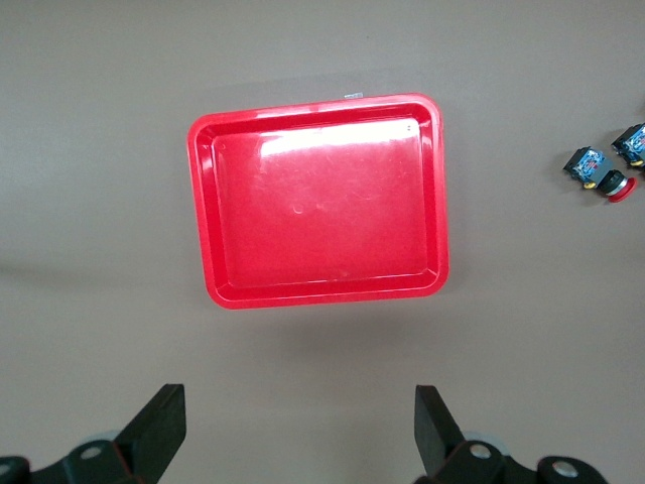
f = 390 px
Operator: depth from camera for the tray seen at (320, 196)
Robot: 545 mm
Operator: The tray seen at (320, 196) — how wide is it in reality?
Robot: 332 mm
